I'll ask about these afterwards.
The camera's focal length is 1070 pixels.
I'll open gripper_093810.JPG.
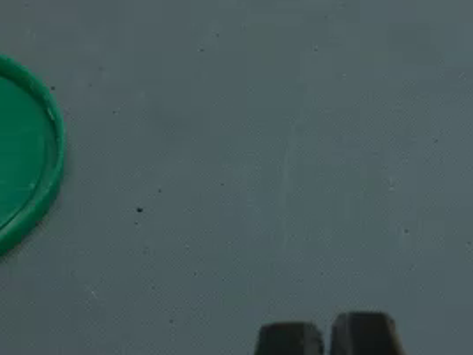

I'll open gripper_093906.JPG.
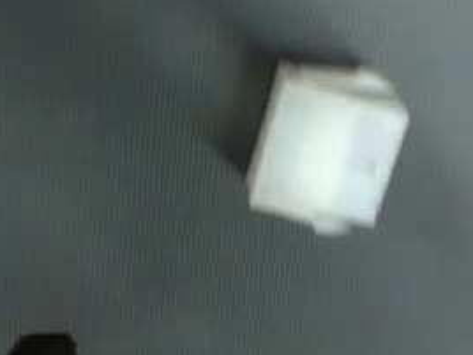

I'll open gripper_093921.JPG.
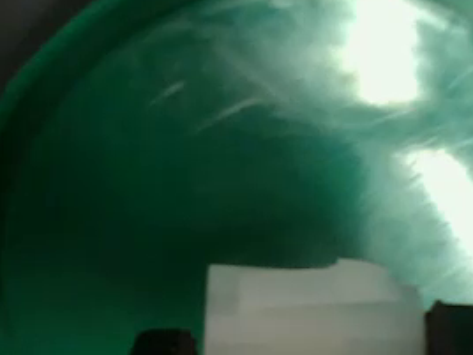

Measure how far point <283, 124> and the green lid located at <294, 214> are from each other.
1.2 centimeters
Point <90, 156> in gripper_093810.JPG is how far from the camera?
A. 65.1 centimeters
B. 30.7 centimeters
B
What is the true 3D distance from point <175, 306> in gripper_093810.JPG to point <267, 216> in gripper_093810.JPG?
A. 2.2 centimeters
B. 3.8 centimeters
B
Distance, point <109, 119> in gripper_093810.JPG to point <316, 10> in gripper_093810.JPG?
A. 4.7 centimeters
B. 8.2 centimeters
B
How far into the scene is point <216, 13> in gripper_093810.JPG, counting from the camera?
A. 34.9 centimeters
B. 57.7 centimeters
A
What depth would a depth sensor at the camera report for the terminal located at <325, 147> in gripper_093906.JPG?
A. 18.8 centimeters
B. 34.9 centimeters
A
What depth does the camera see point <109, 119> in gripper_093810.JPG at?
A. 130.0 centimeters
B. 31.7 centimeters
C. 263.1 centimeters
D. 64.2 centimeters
B
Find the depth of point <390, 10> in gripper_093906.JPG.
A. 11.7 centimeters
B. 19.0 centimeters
B
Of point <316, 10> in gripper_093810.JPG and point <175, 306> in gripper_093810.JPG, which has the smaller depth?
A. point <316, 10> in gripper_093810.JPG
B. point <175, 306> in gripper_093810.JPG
B
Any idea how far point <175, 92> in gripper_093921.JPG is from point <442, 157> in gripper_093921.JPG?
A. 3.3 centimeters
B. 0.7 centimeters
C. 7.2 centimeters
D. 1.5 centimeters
A
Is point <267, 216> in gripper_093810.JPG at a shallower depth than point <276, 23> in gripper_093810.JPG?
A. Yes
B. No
A
